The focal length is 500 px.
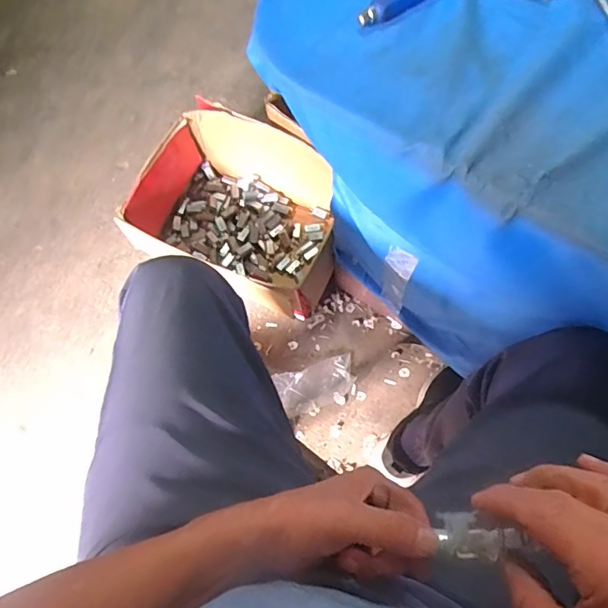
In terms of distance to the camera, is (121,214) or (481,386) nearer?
(481,386)

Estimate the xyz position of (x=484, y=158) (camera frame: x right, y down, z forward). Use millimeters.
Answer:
(143, -115, 397)

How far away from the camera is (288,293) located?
0.88 metres

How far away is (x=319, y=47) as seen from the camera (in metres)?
0.44

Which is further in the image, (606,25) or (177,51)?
(177,51)

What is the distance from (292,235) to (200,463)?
0.71 metres

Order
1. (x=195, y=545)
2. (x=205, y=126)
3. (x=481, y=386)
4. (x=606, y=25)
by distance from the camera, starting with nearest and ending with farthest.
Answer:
(x=195, y=545) → (x=606, y=25) → (x=481, y=386) → (x=205, y=126)

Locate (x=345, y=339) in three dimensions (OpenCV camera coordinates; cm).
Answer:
(8.3, 7.2, 101.2)

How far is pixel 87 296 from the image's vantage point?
1.07 meters

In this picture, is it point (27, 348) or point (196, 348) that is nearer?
point (196, 348)

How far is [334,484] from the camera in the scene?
0.35 m

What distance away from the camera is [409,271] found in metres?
0.69

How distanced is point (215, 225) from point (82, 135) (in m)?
0.45

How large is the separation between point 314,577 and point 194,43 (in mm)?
1293

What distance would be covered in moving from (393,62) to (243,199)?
0.69m

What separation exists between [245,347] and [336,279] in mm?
539

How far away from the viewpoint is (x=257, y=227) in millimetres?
1079

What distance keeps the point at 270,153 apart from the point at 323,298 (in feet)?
1.06

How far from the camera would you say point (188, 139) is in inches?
40.73

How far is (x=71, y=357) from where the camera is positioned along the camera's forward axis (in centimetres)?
103.0

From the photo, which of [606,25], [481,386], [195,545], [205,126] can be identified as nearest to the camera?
[195,545]

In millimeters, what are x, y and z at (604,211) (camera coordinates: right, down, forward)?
(223, -68, 373)

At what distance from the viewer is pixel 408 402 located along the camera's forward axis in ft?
3.13
